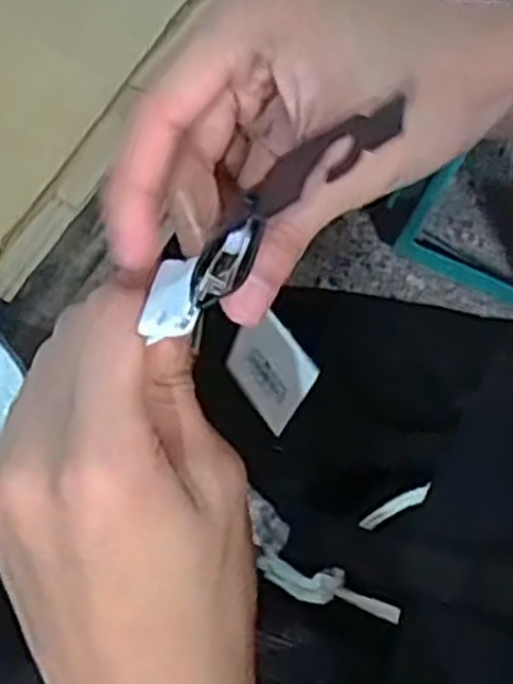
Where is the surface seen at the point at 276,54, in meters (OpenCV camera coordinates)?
(0.005, -0.079, 0.222)

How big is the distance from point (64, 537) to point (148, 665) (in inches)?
1.54

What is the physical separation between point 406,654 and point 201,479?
0.25 metres

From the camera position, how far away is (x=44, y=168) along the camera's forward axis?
44.9cm

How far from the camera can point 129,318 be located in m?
0.23

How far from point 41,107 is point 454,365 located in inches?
11.28

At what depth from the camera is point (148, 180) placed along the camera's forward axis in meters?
0.22

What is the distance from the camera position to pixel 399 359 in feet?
1.83

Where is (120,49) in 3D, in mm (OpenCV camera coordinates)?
(-78, -166, 464)

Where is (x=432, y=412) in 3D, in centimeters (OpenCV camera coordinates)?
(10.2, 3.9, 50.0)

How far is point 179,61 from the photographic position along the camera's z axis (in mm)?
218

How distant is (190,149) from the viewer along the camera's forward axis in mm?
242

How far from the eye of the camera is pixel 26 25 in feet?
1.54

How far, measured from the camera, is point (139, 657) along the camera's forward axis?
0.23 metres

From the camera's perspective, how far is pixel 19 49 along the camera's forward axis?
467mm

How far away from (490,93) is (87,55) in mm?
298
